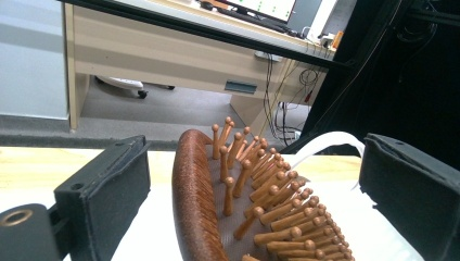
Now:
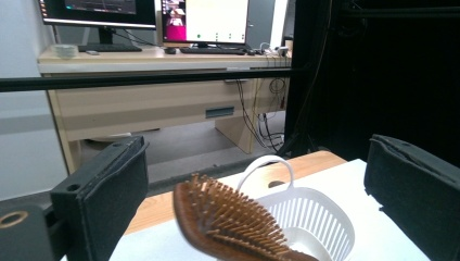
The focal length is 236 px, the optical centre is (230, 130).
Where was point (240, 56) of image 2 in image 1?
[279, 33]
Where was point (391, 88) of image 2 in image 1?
[437, 112]
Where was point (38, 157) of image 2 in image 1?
[40, 79]
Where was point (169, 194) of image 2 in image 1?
[168, 153]
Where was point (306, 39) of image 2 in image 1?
[359, 32]
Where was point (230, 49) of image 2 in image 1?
[270, 23]
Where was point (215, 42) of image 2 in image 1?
[256, 12]
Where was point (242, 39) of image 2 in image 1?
[286, 17]
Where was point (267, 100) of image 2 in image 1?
[293, 89]
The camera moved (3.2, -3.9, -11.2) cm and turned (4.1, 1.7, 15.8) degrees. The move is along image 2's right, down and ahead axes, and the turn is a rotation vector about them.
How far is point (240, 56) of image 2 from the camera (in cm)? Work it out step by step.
Match in image 1: (279, 33)
Lens distortion: small
With the camera's turn undone = (279, 33) rotated by (-4.1, -1.7, -15.8) degrees = (246, 44)
Disparity in y = 44 − 56 = -12 px
Pixels from centre = 44 − 130 = -86 px
Depth = (focal length × move down − pixels from centre × move ahead) ÷ disparity = (236 × (-3.9) − (-86) × (-11.2)) ÷ (-12) = (-920.4 − 963.2) ÷ (-12) = -1883.6 ÷ (-12) = 157.0 cm
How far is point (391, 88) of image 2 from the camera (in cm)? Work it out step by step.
Match in image 1: (437, 112)
Lens distortion: small
With the camera's turn undone = (437, 112) rotated by (-4.1, -1.7, -15.8) degrees = (413, 76)
Disparity in x = 413 − 391 = 22 px
Pixels from centre = 413 − 230 = 183 px
Depth = (focal length × move right − pixels from centre × move ahead) ÷ disparity = (236 × 3.2 − 183 × (-11.2)) ÷ 22 = (755.2 − (-2049.6)) ÷ 22 = 2804.8 ÷ 22 = 127.5 cm
